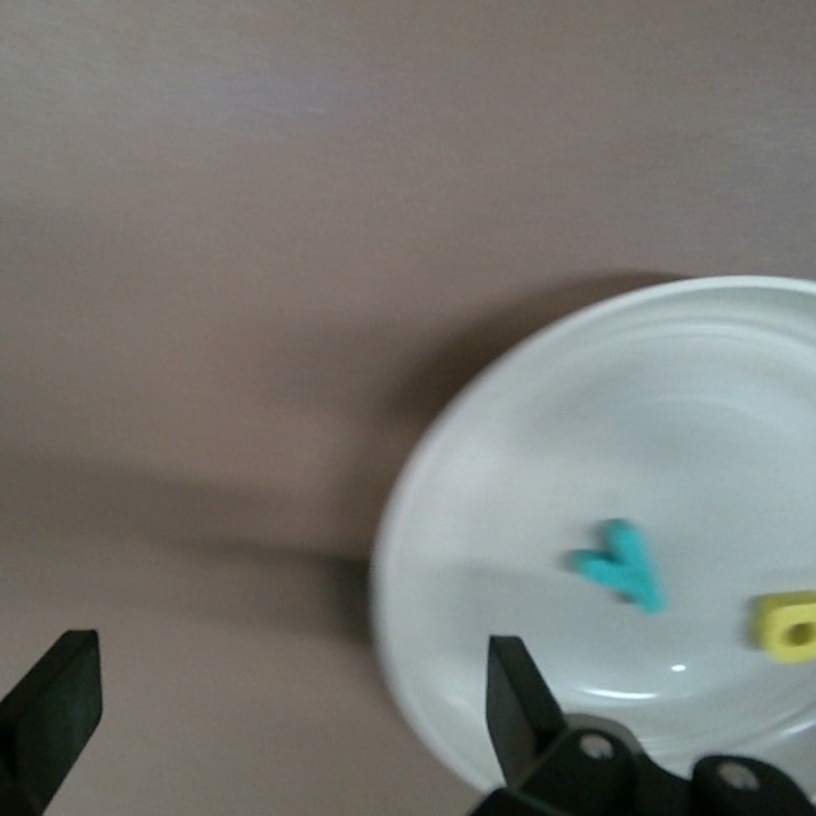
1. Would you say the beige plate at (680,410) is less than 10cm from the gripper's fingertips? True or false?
false
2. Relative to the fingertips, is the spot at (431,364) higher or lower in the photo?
higher
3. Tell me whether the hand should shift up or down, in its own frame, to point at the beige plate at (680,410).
up
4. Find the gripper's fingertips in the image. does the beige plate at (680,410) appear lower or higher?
higher
